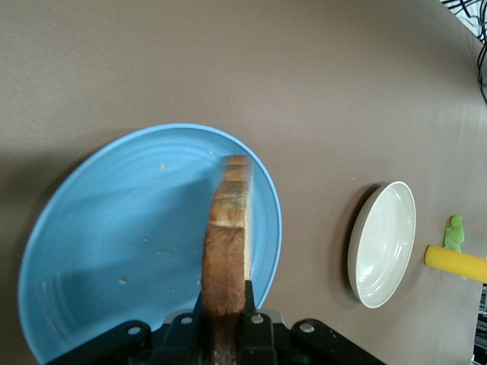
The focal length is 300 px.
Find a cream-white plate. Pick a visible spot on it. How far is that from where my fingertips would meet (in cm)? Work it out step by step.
Where the fingertips would meet: pixel (227, 297), depth ≈ 16.4 cm
Cream-white plate: pixel (383, 243), depth ≈ 49.4 cm
Ahead = object depth − fingertip depth = 49.4 − 16.4 = 33.0 cm
Right of the fingertips ≈ 24.1 cm
Down from the fingertips ≈ 3.6 cm
Distance = √(ahead² + right² + down²) = √(33.0² + 24.1² + 3.6²) = 41.0 cm
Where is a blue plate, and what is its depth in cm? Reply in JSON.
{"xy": [115, 227], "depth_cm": 19.7}
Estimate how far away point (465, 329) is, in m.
1.112
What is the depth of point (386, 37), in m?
0.423
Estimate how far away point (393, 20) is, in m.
0.430
